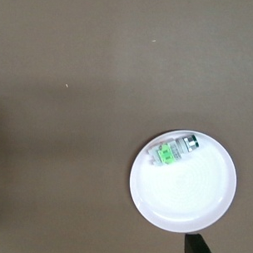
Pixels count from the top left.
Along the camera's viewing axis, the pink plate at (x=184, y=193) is 58.7 centimeters out.
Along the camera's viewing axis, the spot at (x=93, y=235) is 60.2 centimeters out.
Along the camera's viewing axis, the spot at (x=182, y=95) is 56.4 centimeters out.
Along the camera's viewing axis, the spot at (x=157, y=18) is 54.4 centimeters out.
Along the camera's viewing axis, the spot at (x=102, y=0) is 53.9 centimeters out.
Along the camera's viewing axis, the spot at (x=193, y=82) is 56.1 centimeters out.
